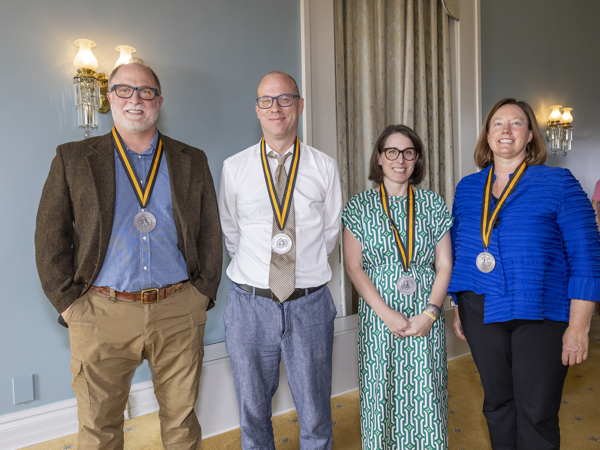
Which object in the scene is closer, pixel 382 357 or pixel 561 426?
pixel 382 357

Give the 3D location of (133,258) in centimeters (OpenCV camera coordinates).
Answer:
(-68, 14, 181)

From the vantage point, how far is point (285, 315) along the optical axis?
75.8 inches

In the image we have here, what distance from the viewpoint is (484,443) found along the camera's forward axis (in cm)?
248

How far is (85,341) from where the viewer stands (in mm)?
1793

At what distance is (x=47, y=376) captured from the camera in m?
2.44

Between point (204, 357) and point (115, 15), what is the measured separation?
2.02 metres

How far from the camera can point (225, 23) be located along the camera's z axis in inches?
109

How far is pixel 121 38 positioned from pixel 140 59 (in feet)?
0.88

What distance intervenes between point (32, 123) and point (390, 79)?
2.57m

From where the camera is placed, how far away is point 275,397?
287 cm

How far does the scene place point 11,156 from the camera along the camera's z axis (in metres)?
2.30

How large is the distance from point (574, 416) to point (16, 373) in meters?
3.35

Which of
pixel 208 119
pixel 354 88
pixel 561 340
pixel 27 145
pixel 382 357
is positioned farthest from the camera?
pixel 354 88

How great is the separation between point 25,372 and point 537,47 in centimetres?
545

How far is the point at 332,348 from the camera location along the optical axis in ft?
7.17

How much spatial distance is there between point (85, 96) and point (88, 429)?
64.0 inches

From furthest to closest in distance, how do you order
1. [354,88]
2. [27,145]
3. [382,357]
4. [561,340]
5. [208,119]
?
[354,88] > [208,119] > [27,145] > [382,357] > [561,340]

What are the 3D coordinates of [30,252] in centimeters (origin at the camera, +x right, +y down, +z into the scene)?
(-144, 15, 238)

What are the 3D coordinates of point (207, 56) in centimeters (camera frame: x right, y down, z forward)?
(-57, -104, 272)

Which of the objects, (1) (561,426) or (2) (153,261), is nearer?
(2) (153,261)

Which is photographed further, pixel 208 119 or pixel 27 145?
pixel 208 119

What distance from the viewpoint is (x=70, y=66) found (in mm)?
2400
